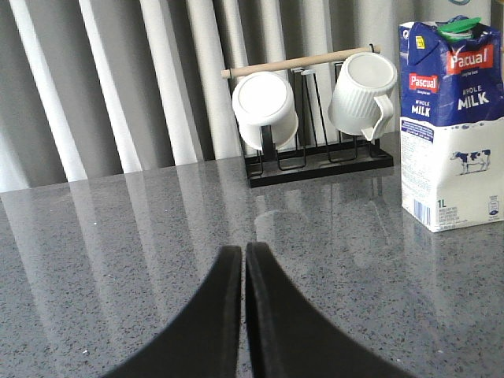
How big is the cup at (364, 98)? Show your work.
Actual size ~ 11.7 cm
Edge pixels: (353, 134), (378, 54)
Size in pixels = sqrt((378 - 353)**2 + (134 - 54)**2) = 84 px
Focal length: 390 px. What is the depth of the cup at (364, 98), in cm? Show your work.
Depth = focal length * actual size / size in pixels = 390 * 11.7 / 84 = 54.3 cm
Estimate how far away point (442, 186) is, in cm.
36.6
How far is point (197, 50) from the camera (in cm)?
69.7
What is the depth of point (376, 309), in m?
0.294
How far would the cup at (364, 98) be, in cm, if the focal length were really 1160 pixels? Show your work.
Depth = focal length * actual size / size in pixels = 1160 * 11.7 / 84 = 161.6 cm
